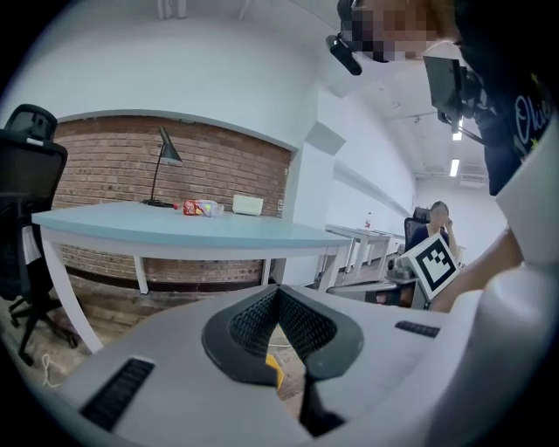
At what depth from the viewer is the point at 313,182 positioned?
1.139 metres

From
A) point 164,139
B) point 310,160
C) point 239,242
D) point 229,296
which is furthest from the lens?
point 310,160

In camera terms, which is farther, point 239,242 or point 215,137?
point 215,137

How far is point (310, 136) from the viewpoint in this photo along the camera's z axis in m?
1.014

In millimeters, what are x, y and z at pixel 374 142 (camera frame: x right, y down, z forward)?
(1610, -1297, 1721)

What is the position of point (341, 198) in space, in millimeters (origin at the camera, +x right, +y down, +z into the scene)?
(857, -290, 1646)

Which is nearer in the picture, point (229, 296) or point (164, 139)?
point (229, 296)

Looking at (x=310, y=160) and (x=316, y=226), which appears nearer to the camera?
(x=310, y=160)

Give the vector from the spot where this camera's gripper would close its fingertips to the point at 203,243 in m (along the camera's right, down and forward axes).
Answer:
(-0.172, -0.003, 0.155)

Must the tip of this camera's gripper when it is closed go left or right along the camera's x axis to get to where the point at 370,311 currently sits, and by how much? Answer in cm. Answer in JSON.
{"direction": "right", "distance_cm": 4.3}

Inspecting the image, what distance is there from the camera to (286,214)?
1.185m

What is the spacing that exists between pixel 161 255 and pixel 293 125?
1297 mm

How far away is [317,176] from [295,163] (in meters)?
0.233

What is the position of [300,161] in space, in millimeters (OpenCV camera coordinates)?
(199, -503, 1071)

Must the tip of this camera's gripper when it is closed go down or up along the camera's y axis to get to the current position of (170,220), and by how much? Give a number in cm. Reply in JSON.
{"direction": "up", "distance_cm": 5.3}

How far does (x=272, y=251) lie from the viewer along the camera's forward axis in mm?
375

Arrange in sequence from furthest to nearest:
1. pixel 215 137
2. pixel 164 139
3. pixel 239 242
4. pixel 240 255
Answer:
pixel 215 137 > pixel 164 139 > pixel 240 255 > pixel 239 242

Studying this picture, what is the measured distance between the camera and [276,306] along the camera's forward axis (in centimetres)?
9.7

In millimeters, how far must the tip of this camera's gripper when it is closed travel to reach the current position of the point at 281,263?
1135

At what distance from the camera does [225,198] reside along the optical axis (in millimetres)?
1009

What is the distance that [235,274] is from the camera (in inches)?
44.24

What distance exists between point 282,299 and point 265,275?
1.204 metres

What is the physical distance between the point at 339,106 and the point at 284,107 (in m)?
0.560

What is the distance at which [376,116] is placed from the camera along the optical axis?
1742mm

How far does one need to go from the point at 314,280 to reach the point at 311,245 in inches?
43.30

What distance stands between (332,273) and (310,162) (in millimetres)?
935

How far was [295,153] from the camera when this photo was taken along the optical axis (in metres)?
1.141
